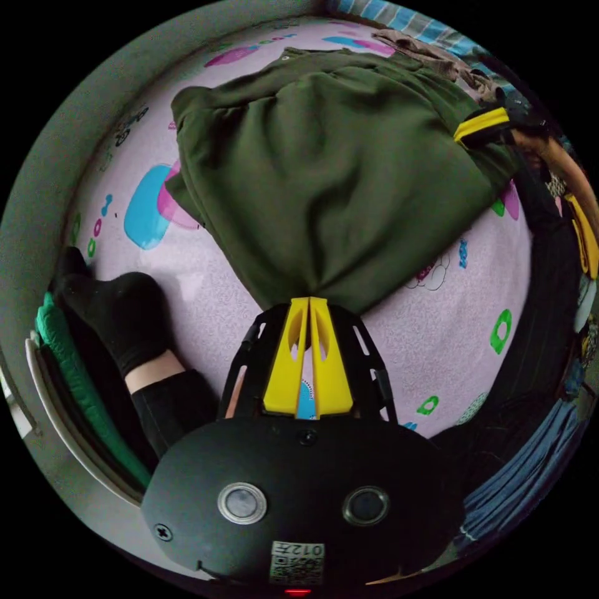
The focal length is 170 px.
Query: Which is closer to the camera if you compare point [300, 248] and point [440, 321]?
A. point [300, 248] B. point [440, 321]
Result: A. point [300, 248]
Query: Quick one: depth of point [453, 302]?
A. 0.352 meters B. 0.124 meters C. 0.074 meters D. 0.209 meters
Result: D. 0.209 meters
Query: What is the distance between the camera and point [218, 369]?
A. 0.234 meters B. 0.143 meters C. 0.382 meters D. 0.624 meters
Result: A. 0.234 meters
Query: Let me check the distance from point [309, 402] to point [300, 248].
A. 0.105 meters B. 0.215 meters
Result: B. 0.215 meters
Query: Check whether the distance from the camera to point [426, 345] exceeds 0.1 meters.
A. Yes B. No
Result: A. Yes
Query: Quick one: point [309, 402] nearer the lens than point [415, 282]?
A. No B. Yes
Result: A. No
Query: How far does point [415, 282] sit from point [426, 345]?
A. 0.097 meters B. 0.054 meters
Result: A. 0.097 meters
